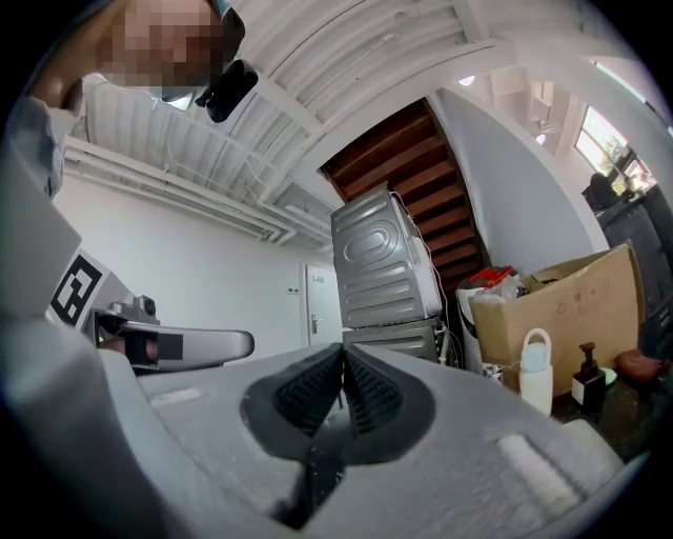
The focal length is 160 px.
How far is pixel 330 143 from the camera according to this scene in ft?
4.11

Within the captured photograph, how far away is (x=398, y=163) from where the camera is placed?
141.0 centimetres

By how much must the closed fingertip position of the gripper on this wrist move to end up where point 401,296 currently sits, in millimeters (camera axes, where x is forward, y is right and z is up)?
(632, 300, -106)

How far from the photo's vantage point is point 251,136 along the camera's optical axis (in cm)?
120.3

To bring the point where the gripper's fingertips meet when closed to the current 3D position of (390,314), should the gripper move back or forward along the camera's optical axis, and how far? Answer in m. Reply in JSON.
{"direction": "forward", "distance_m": 0.643}

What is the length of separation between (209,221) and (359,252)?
2064 mm

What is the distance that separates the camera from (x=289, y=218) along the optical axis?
2.02 metres

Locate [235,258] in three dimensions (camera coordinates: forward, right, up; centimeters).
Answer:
(189.3, -141.0, 6.8)

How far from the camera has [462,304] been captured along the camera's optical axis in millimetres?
1153

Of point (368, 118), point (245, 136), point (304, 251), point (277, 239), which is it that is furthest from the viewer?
point (304, 251)

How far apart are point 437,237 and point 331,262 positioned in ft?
6.95

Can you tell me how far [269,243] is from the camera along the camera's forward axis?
2383 mm

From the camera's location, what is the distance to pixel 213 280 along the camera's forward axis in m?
1.61

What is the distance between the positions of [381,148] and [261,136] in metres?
1.20

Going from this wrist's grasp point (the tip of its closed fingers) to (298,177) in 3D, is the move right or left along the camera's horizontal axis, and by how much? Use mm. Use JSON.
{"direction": "left", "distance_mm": 450}

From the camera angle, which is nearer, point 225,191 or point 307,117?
point 307,117

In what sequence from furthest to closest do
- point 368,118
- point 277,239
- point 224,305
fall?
point 277,239, point 224,305, point 368,118

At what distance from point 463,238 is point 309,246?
98.67 inches

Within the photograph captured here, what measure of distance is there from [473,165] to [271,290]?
2.85 m

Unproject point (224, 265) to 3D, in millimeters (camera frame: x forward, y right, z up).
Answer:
(1760, -1478, -28)

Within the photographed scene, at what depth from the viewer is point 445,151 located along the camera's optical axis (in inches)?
47.91

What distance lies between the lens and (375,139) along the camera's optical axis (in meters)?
1.34

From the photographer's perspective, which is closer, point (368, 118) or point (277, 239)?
point (368, 118)

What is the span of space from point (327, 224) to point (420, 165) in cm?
144.4

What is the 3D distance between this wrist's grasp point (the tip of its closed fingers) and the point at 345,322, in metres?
0.85

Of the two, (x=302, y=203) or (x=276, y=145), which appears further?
(x=302, y=203)

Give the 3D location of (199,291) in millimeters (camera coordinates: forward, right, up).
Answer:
(1439, -1603, -311)
